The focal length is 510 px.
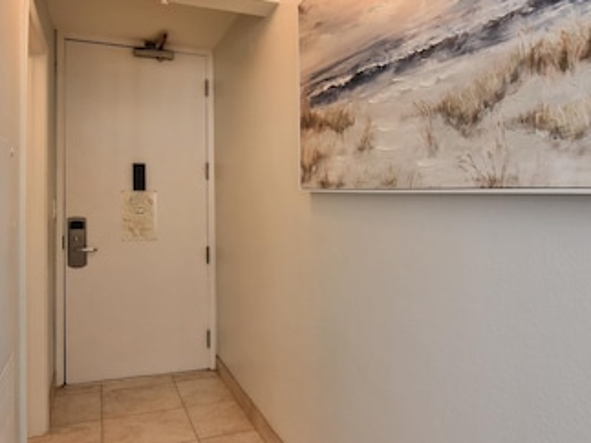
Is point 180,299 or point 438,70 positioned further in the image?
point 180,299

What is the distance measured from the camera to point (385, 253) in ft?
5.11

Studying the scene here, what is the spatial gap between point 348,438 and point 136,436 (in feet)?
4.82

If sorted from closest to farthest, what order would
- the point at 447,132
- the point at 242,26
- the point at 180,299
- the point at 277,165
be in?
the point at 447,132, the point at 277,165, the point at 242,26, the point at 180,299

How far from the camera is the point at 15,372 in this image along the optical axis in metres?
1.92

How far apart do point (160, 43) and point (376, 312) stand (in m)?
2.70

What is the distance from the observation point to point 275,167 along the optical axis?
2518 mm

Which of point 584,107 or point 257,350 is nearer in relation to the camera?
point 584,107

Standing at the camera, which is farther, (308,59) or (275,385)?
(275,385)

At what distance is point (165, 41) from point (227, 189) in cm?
110

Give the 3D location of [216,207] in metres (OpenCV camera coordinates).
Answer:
(-0.55, -0.10, 3.72)

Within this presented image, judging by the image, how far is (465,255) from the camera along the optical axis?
1.21 metres

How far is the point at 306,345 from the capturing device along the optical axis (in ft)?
7.17

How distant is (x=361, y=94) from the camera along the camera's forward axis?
62.5 inches

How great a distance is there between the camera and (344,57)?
169 centimetres

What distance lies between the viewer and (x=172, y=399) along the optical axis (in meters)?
3.30

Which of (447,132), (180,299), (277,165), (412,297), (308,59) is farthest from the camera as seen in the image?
(180,299)

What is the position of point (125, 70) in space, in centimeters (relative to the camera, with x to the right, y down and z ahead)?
(-115, -103, 357)

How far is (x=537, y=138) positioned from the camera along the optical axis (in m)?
0.95

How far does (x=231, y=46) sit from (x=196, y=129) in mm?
738

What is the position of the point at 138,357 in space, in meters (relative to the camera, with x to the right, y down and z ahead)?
(-1.09, 0.95, 3.68)

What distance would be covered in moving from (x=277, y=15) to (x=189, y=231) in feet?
6.00

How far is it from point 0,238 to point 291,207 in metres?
1.15
